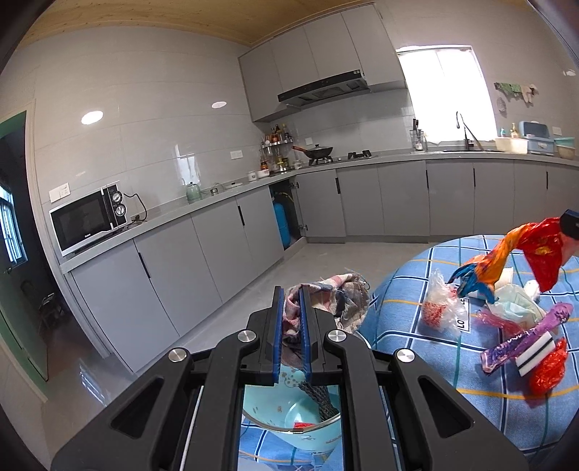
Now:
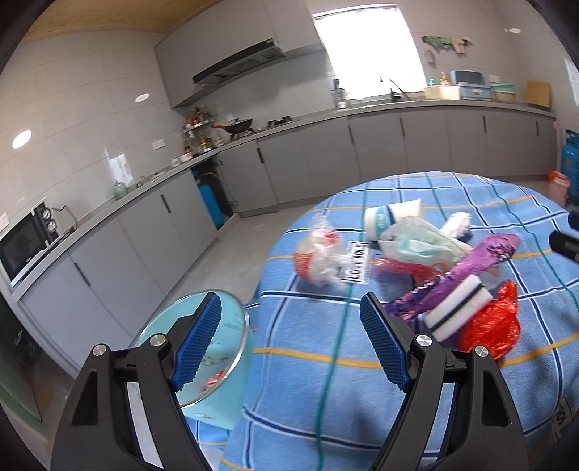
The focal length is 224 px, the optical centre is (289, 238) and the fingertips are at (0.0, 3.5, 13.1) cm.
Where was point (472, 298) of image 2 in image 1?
[545, 347]
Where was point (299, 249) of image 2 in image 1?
[430, 299]
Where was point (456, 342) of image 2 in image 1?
[529, 376]
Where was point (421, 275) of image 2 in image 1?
[509, 329]
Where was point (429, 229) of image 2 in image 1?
[523, 296]
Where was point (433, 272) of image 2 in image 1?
[520, 328]
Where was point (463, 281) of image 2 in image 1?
[541, 336]
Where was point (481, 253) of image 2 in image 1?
[551, 316]
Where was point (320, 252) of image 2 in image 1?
[450, 305]
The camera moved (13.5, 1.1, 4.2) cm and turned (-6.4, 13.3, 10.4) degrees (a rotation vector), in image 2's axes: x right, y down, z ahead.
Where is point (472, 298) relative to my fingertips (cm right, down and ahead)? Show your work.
Same point in image 1: (545, 347)
Lens distortion: too large to triangulate
Depth by eye ≈ 12.4 cm
Right of the camera ≈ 14.1 cm
Down from the camera ≈ 4.6 cm
Offset = (right, down, depth) - fingertips = (14.1, 4.6, 12.4) - (0.0, 3.5, 13.1) = (14.1, 1.1, -0.7) cm
Between the fingers? no
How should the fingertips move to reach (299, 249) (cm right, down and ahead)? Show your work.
Same point in image 1: (430, 299)
Lens distortion: too large to triangulate
Depth by eye ≈ 26.7 cm
Right of the camera = (x - centre x) × depth / focal length = (299 - 289) × 26.7 / 224 = 1.2 cm
Down from the camera = (y - centre y) × depth / focal length = (249 - 238) × 26.7 / 224 = 1.3 cm
Offset = (right, down, depth) - fingertips = (1.2, 1.3, 26.7) - (0.0, 3.5, 13.1) = (1.2, -2.2, 13.6) cm
Between the fingers? no
